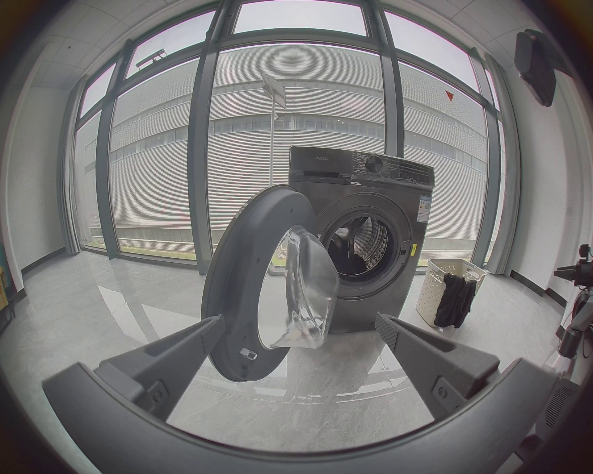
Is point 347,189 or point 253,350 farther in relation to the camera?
point 347,189

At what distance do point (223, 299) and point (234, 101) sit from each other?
1.44m

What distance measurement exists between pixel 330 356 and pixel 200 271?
3.885 ft

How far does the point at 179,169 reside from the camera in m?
1.08

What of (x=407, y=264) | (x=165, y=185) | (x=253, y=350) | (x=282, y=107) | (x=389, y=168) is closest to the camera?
(x=253, y=350)

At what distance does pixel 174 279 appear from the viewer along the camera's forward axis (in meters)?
1.12

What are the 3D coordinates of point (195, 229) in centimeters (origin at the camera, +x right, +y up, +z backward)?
(-78.4, 5.3, -113.2)

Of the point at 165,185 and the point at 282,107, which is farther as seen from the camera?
the point at 165,185

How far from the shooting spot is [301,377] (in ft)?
1.70

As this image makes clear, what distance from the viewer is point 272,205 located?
0.801 feet

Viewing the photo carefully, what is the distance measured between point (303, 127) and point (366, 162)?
784mm

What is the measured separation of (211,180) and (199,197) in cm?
17.4

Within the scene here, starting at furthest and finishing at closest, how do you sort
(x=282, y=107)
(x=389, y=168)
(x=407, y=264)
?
(x=282, y=107), (x=407, y=264), (x=389, y=168)

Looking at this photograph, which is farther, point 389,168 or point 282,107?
point 282,107

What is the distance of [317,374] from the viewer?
53.1 cm

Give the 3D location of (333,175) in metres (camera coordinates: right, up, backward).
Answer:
(0.129, 0.207, -0.516)

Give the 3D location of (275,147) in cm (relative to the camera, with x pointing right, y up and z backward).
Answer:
(-14.9, 65.0, -108.0)

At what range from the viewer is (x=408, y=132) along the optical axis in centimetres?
98.8

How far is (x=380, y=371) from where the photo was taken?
0.51 meters

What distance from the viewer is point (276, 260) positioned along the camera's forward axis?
0.888 ft

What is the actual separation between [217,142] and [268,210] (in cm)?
123.1

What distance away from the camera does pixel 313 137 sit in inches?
41.51

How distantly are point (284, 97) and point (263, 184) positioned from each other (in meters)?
0.70
